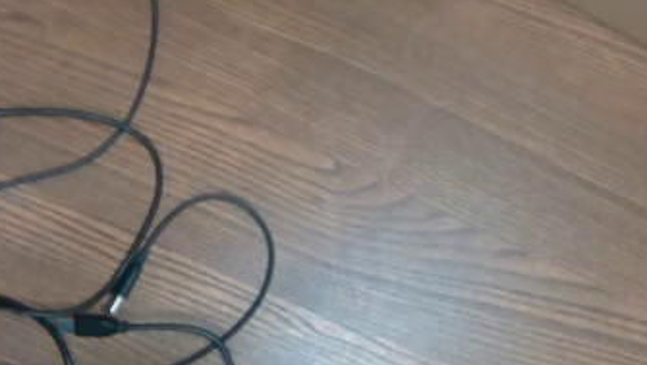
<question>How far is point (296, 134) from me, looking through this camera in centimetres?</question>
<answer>52.9</answer>
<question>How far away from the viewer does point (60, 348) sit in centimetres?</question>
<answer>45.3</answer>
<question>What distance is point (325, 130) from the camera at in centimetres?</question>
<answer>53.5</answer>
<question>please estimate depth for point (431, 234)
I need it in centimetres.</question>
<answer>52.8</answer>
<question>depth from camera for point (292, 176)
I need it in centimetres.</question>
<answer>51.9</answer>
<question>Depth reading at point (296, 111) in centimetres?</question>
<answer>53.5</answer>
